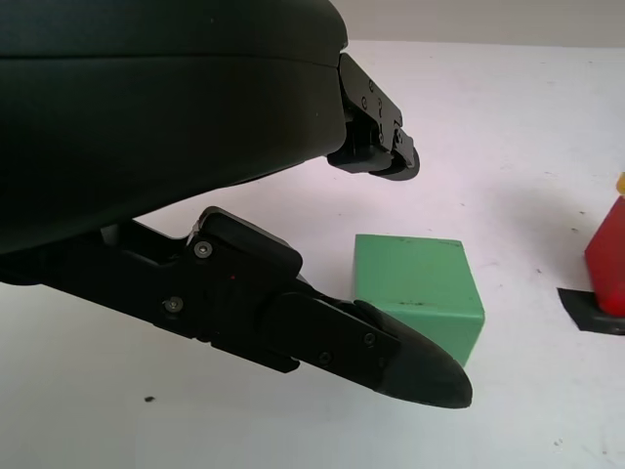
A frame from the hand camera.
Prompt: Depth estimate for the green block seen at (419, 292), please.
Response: 14.5 centimetres

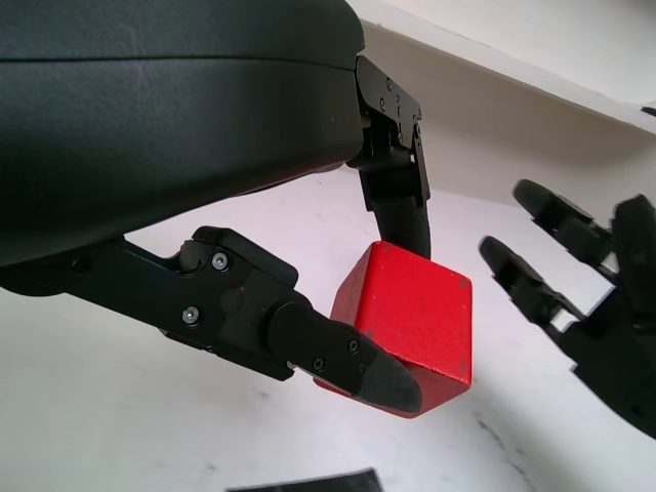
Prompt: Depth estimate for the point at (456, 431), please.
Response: 26.1 centimetres

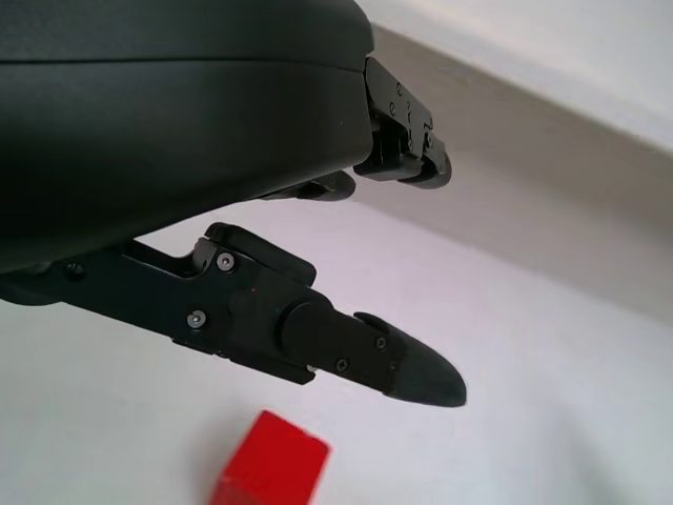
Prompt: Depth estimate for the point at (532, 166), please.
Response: 54.3 centimetres

